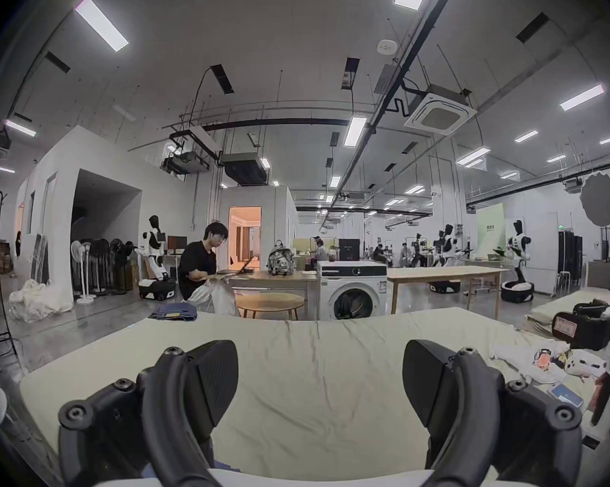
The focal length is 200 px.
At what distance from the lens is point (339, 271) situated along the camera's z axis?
1.67 metres

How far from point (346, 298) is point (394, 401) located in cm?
129.9

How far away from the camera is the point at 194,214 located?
5.92m

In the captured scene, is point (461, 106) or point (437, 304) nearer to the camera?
point (461, 106)

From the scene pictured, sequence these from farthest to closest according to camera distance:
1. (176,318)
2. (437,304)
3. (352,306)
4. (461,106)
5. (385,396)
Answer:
(437,304) > (461,106) > (352,306) > (176,318) > (385,396)

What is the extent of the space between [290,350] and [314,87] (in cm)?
594.2

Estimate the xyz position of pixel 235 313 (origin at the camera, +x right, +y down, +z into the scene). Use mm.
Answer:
(-651, 644, 1768)

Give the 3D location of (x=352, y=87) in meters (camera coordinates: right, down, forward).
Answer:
(1.206, -4.243, 4.356)

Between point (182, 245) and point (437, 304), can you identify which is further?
point (182, 245)

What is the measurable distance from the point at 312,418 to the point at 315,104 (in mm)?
6548

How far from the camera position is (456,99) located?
82.84 inches

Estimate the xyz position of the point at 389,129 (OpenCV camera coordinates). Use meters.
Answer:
(2.901, -4.073, 6.075)

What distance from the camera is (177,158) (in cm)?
475.2

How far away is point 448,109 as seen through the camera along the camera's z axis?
7.542 feet

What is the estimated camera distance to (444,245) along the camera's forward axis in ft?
12.81

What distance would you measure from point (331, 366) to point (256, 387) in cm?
27.4

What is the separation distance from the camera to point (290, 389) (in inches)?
19.60

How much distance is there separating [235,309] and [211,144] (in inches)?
162.91

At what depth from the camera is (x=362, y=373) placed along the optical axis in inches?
22.57

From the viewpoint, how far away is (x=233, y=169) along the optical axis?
543.6 centimetres

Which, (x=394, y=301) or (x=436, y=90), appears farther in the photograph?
(x=436, y=90)

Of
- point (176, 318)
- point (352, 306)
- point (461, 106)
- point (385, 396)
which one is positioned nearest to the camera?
point (385, 396)

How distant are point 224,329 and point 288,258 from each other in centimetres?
107.2
